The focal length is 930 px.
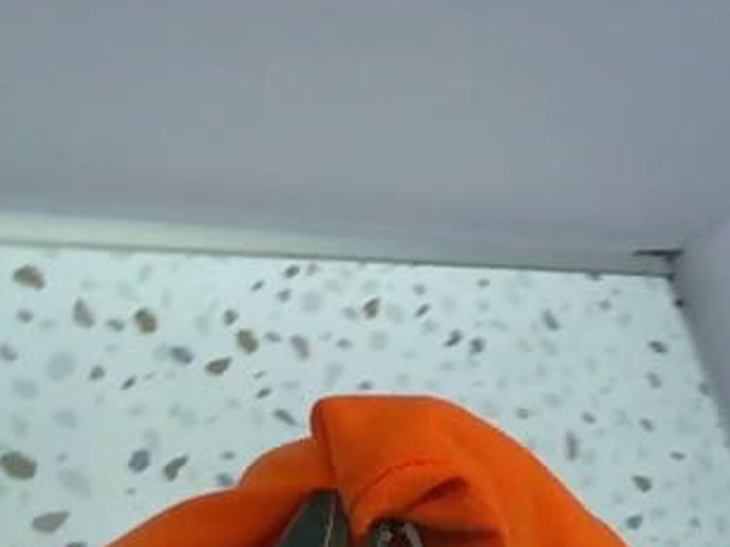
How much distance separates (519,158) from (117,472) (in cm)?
37.7

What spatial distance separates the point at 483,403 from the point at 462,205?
0.536ft

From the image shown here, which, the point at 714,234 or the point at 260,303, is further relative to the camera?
the point at 714,234

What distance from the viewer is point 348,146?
653 millimetres

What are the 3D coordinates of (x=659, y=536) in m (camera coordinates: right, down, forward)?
(0.241, 0.214, 0.730)

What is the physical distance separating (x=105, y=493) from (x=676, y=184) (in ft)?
1.799

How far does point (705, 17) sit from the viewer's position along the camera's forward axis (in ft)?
2.024

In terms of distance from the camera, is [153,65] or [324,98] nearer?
[153,65]

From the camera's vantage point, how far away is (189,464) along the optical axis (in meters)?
0.584

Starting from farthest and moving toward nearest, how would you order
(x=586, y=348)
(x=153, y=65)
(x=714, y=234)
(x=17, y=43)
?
1. (x=714, y=234)
2. (x=586, y=348)
3. (x=153, y=65)
4. (x=17, y=43)

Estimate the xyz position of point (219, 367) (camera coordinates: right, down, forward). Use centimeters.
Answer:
(-9.8, 6.4, 63.0)

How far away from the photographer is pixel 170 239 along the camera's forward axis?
26.21 inches

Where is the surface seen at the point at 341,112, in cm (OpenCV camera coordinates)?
(-1.5, -10.4, 62.1)

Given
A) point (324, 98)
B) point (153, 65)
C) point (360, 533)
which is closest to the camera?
point (360, 533)

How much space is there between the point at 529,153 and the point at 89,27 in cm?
34.5

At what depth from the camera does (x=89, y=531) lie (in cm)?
53.5

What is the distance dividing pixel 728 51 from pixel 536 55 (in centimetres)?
15.2

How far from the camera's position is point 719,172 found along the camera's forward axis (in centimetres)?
81.7

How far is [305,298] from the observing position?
2.269 ft

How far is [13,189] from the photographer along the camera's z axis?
60.8 centimetres

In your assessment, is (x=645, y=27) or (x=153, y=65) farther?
(x=645, y=27)

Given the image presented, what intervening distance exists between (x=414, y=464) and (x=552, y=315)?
693mm

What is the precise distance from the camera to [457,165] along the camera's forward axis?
707 millimetres
